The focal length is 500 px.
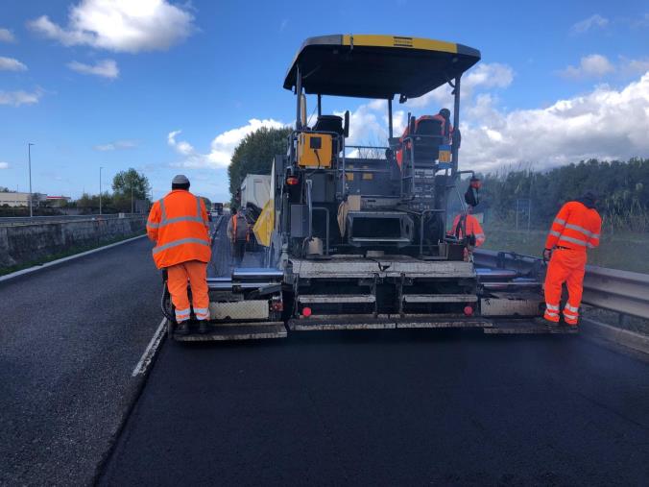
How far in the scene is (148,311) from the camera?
7168 millimetres

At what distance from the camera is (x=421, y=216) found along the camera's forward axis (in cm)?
596

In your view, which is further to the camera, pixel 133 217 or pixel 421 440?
pixel 133 217

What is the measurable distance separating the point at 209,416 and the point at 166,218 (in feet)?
7.66

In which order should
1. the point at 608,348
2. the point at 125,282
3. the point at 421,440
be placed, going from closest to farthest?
the point at 421,440 < the point at 608,348 < the point at 125,282

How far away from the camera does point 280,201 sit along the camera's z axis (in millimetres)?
6914

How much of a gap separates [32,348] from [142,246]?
542 inches

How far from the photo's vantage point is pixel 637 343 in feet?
17.2

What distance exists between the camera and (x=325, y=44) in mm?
5652

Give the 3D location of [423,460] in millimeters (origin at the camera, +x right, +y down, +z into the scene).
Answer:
(599, 1309, 2996)

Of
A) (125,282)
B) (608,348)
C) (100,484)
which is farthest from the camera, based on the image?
(125,282)

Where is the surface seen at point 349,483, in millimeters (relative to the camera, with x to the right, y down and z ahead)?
(141, 1331, 2754)

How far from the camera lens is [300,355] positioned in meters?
5.09

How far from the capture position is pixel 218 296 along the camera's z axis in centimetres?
572

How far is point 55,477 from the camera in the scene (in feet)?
9.23

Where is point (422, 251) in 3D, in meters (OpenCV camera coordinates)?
(1.28, 0.10, 6.46)

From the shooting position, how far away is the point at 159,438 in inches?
129

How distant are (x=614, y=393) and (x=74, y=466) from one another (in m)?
4.02

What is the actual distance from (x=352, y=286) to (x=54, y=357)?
3.26 m

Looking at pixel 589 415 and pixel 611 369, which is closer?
pixel 589 415

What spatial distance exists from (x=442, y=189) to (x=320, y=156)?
168 cm

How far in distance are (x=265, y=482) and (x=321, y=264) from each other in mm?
2972

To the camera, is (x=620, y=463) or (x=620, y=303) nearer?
(x=620, y=463)
